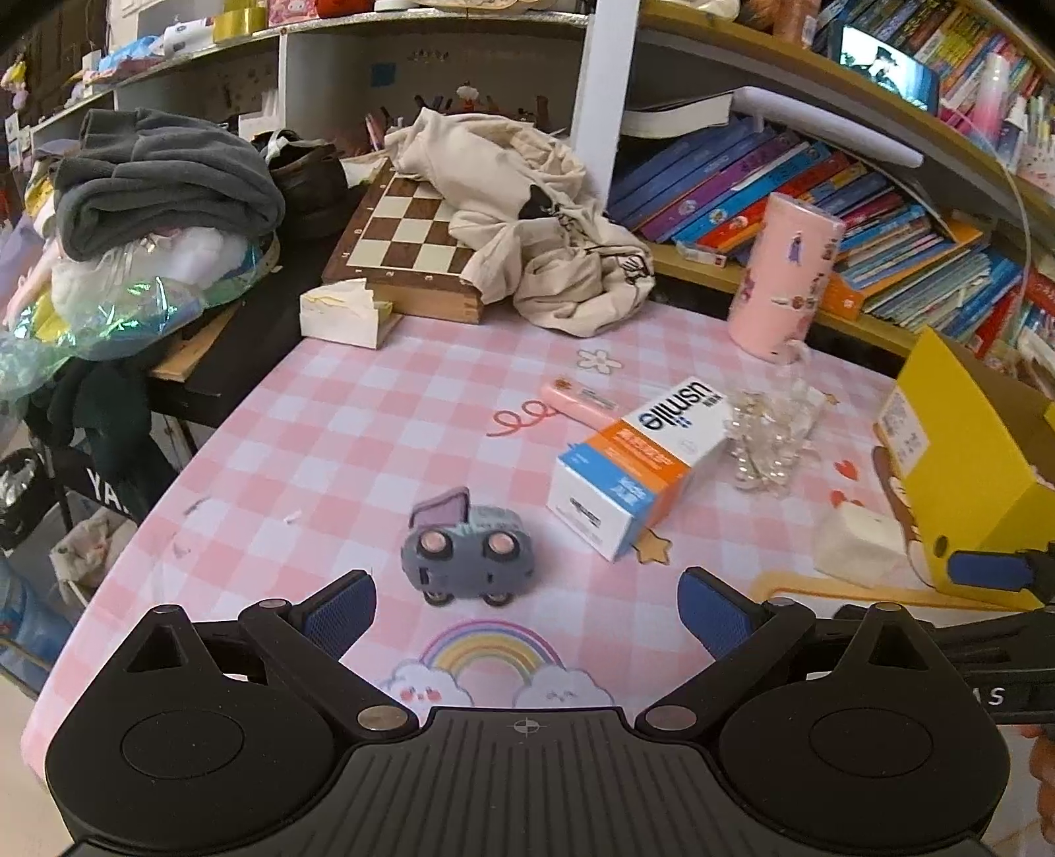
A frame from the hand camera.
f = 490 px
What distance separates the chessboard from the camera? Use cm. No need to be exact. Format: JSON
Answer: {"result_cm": 40}
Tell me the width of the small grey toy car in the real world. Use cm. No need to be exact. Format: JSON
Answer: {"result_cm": 6}
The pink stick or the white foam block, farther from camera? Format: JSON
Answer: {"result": "pink stick"}
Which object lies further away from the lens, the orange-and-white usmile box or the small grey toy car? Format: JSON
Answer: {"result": "orange-and-white usmile box"}
